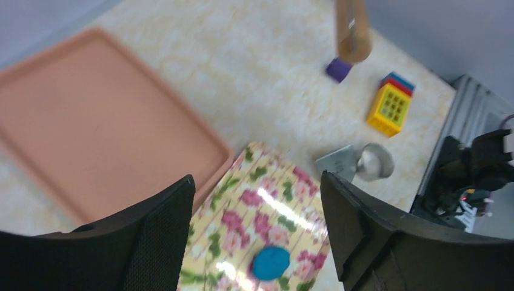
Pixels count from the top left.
The lateral move that lines the hand up with the floral tray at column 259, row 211 is 0.3cm left.
In the left-right direction, the wooden rolling pin is displaced from the claw by 7.9cm right.
Along the tool axis, the wooden rolling pin sits beyond the tool tip by 14.7cm.
